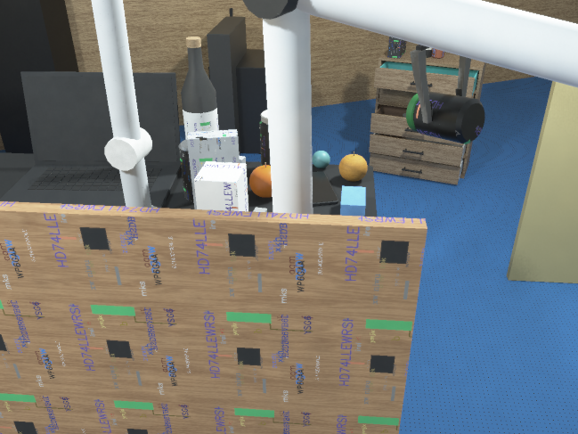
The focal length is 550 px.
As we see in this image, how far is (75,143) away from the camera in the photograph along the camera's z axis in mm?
1289

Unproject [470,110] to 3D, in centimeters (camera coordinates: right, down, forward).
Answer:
(26.5, -15.6, 79.2)

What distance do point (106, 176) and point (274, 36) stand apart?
77.1 centimetres

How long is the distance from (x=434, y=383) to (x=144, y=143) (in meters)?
1.220

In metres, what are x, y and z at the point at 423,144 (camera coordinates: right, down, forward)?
(0.699, -0.375, 2.828)

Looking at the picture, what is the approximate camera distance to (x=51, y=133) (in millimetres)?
1282

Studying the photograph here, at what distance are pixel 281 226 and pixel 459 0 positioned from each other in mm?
278

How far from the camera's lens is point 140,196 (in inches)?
39.91

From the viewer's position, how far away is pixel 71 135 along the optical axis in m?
1.283

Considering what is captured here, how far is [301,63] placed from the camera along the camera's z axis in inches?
24.02

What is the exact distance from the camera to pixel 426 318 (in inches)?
78.24

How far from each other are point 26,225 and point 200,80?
0.668 meters

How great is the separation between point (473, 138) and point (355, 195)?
322 millimetres

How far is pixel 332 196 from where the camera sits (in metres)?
1.165

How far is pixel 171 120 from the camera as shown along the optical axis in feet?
4.145

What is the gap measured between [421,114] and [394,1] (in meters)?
0.330

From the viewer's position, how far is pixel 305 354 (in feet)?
2.127

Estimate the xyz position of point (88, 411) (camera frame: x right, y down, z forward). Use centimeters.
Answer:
(-26.7, 25.9, 73.6)
